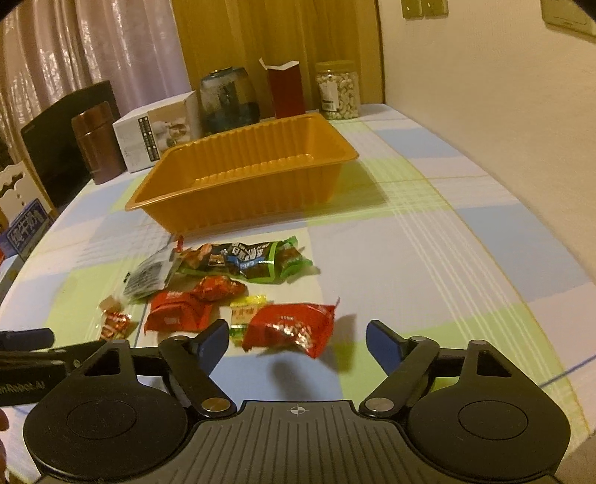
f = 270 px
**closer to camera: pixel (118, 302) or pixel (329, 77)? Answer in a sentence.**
Between pixel (329, 77) and pixel (118, 302), the nearer to the camera turns out to be pixel (118, 302).

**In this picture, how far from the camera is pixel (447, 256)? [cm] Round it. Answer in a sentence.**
Along the camera's viewing axis, pixel (447, 256) is 24 centimetres out.

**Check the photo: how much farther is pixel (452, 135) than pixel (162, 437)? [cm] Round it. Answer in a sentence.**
How much farther pixel (452, 135) is than pixel (162, 437) from the camera: 38 centimetres.

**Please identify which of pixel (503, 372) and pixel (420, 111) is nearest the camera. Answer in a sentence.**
Of pixel (503, 372) and pixel (420, 111), the one in front from the camera's view is pixel (503, 372).

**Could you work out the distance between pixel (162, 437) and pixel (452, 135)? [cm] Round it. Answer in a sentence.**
In the real scene, pixel (162, 437) and pixel (452, 135) are separated by 55 centimetres, point to point.

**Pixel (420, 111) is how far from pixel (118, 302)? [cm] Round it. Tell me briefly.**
Straight-line distance, pixel (118, 302) to pixel (420, 111): 64 centimetres.

